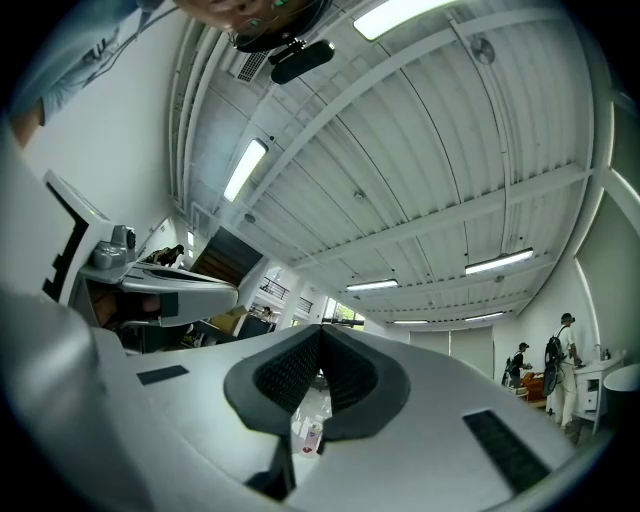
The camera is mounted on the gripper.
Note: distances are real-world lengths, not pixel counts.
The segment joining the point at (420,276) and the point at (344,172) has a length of 2.61 metres.
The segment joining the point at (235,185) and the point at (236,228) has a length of 1.42 metres.
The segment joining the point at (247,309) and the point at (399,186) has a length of 3.49 metres.
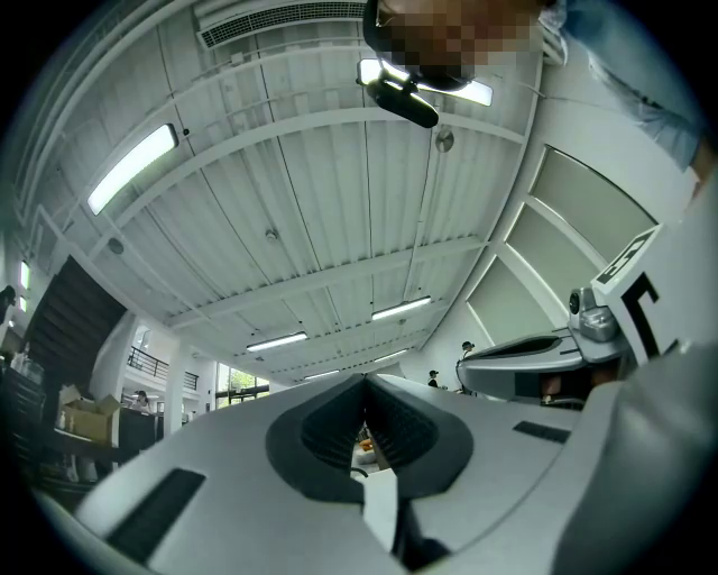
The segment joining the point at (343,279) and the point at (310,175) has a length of 1.27 metres.
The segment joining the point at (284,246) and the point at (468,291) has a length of 3.73 metres.
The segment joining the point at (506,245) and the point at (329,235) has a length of 2.79 metres.
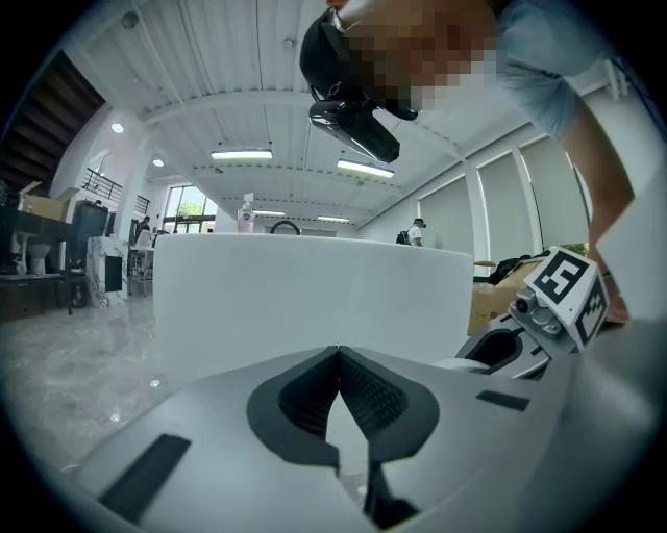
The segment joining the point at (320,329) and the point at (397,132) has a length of 3.15 metres.
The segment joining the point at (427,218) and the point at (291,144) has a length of 3.42 metres.
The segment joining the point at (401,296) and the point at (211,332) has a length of 0.34 metres.
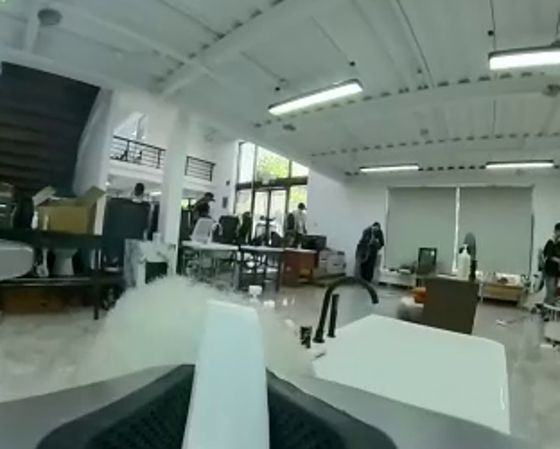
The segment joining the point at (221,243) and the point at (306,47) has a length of 2.96 metres.
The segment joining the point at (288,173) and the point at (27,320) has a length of 5.47 metres.
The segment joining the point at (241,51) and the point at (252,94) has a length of 0.92 metres.
